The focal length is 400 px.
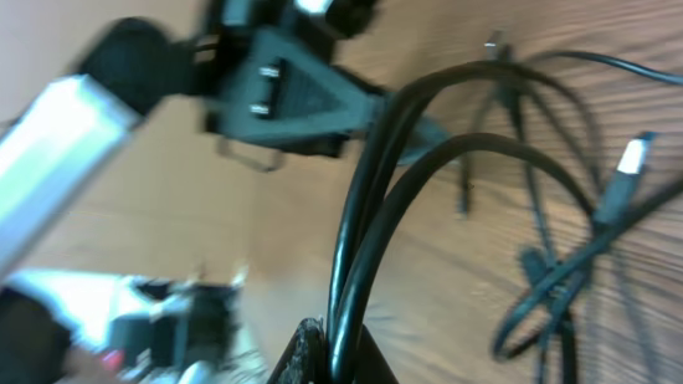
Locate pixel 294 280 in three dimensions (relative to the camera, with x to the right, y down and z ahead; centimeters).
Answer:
(-7.9, 14.9, 68.3)

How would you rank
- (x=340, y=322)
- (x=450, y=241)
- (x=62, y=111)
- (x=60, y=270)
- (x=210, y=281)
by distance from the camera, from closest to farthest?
1. (x=340, y=322)
2. (x=62, y=111)
3. (x=450, y=241)
4. (x=60, y=270)
5. (x=210, y=281)

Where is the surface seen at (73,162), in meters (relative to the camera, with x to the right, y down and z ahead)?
(-0.186, -0.021, 0.279)

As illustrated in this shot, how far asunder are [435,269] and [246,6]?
0.279 m

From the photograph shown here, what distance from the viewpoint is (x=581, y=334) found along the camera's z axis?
259 mm

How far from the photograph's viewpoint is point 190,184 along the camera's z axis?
0.910 metres

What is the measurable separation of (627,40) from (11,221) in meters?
0.431

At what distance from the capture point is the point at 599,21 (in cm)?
28.2

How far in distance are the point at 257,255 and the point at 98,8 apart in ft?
1.892

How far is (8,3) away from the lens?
70.6 centimetres

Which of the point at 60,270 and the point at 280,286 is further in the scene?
the point at 60,270

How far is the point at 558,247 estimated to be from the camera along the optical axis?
0.927 ft

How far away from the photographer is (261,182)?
0.941 metres

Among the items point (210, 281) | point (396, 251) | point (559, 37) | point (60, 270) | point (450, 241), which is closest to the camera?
point (559, 37)

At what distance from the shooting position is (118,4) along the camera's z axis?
78.3 cm

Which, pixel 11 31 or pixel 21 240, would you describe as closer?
pixel 21 240

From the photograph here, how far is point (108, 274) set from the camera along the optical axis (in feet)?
2.822

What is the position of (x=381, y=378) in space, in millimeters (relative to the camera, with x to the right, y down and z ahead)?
(7, 31, 66)

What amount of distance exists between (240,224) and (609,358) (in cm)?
84.0

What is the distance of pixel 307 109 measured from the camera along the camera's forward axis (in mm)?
213

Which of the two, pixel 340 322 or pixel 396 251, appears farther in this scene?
pixel 396 251

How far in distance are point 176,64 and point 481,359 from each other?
1.065 feet

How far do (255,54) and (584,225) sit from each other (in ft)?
0.785
